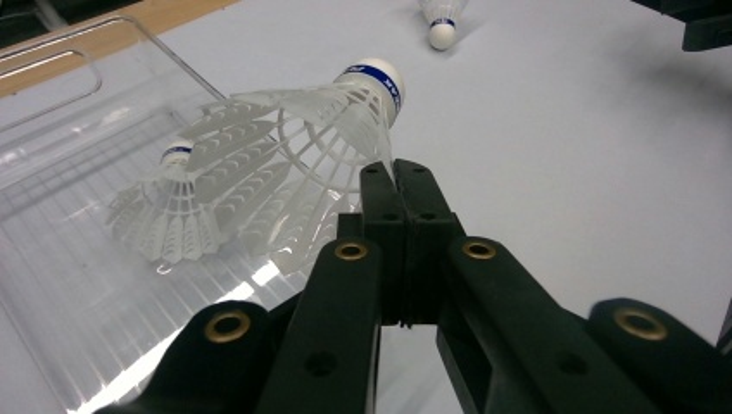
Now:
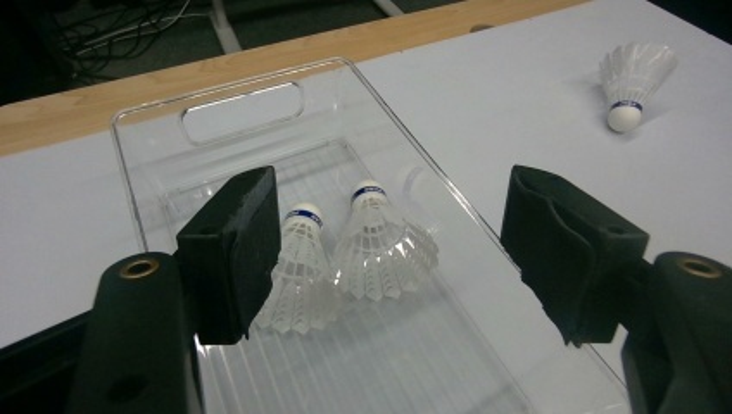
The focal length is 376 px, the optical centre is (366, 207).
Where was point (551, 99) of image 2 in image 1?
[378, 30]
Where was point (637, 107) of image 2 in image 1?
[450, 24]
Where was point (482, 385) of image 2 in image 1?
hidden
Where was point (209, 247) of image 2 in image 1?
on the gripper
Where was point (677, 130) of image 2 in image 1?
[491, 39]
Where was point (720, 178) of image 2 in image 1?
[527, 74]
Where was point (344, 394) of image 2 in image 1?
hidden
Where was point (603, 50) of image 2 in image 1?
out of view
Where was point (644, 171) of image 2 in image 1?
[466, 80]
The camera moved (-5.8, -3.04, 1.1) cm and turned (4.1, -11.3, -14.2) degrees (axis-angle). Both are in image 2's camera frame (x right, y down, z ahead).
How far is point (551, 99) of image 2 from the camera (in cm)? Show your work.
Match in image 1: (378, 30)
Lens distortion: small
Without the rotation = (378, 30) rotated by (-4.1, 11.3, 14.2) degrees = (492, 73)
Disparity in x = 492 - 551 = -59 px
Pixels from centre = 492 - 366 = 126 px
Depth = (focal length · move right - pixels from centre · move ahead) / disparity = (376 · (-5.8) - 126 · 1.1) / (-59) = (-2180.8 - 138.6) / (-59) = -2319.4 / (-59) = 39.3 cm
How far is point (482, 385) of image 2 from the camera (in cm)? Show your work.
Match in image 1: hidden, so can't triangulate
Depth by eye ≈ 21.6 cm
